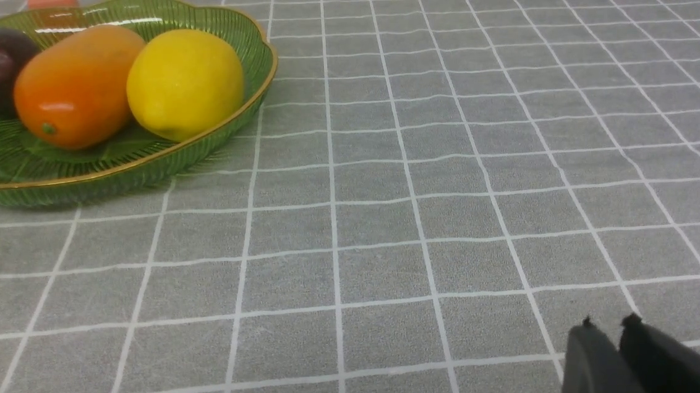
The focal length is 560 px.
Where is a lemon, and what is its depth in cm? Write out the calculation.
Position in the image: (185, 83)
Edges: (131, 110), (236, 54)
Size in the image = sqrt((236 - 131)^2 + (110 - 54)^2) = 119 px
Real size: about 7.6 cm
Depth = focal length * real size / size in the image = 560 * 7.6 / 119 = 35.8 cm
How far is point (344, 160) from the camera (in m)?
0.362
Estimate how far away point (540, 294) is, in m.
0.280
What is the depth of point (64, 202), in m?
0.329
